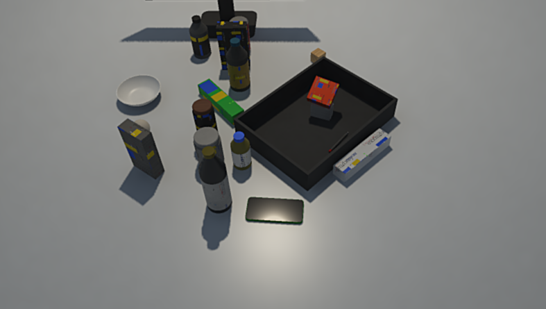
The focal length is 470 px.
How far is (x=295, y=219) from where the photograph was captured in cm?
124.4

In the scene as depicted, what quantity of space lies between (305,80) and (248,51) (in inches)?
8.72

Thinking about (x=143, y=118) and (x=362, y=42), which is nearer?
(x=143, y=118)

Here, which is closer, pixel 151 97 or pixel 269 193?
pixel 269 193

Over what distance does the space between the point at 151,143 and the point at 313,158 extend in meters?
0.459

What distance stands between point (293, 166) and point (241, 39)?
0.514 metres

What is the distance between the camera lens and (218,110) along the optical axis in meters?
1.523

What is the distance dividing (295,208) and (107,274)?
1.654ft

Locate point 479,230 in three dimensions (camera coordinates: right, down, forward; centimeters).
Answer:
(53.1, 19.4, 121.2)

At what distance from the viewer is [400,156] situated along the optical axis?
1377mm

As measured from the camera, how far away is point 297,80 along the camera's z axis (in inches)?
59.76

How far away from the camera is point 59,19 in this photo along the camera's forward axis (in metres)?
1.896

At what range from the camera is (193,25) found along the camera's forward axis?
63.44 inches

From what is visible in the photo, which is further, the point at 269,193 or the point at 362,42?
the point at 362,42

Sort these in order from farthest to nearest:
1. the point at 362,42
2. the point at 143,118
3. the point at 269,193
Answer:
the point at 362,42 > the point at 143,118 > the point at 269,193

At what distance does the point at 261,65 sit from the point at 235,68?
18.4 centimetres

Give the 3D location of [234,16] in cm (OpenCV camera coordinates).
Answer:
(-14.9, -52.8, 180.2)

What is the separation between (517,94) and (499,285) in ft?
2.282

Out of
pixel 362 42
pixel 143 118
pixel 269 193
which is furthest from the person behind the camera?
pixel 362 42

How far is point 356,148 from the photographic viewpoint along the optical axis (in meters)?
1.348

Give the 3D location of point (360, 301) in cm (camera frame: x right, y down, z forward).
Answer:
(20.4, 34.3, 110.5)

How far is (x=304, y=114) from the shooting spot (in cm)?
149.8

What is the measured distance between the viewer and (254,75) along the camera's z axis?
5.352 feet
